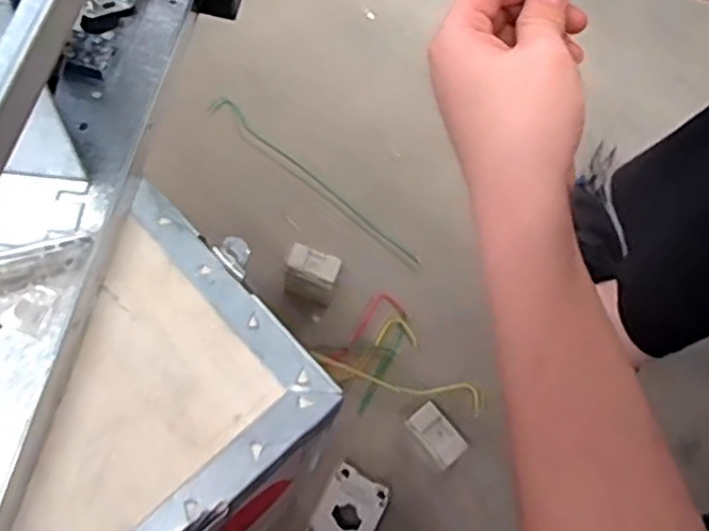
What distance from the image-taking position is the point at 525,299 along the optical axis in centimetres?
35.7

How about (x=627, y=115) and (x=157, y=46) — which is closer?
(x=157, y=46)

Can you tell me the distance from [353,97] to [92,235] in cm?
68.4

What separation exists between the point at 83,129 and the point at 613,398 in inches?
12.96

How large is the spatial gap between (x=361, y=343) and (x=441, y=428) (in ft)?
0.48

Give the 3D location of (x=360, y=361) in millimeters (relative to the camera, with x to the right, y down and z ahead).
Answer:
(6, 110, 859)

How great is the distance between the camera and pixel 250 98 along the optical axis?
3.259 feet

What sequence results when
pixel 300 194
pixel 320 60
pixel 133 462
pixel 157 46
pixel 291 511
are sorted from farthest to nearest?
pixel 320 60 → pixel 300 194 → pixel 291 511 → pixel 157 46 → pixel 133 462

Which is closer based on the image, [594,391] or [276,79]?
[594,391]

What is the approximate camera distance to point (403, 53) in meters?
1.04

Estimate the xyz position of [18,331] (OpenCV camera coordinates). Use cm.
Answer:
(-17.4, 3.3, 36.3)

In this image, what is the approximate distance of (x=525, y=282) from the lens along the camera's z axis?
1.171 feet

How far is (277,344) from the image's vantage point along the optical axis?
1.267 ft

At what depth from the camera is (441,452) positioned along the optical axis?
765mm

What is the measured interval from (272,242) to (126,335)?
0.54 metres

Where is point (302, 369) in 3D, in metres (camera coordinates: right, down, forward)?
(-0.028, 0.054, 0.384)

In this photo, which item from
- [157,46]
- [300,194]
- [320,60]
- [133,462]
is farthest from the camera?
[320,60]

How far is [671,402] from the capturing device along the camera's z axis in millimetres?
862

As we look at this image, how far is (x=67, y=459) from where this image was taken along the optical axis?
1.152 feet

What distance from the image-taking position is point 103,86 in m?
0.42

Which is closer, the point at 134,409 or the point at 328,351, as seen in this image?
the point at 134,409

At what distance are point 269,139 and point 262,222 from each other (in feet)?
0.44

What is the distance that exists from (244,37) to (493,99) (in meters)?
0.77
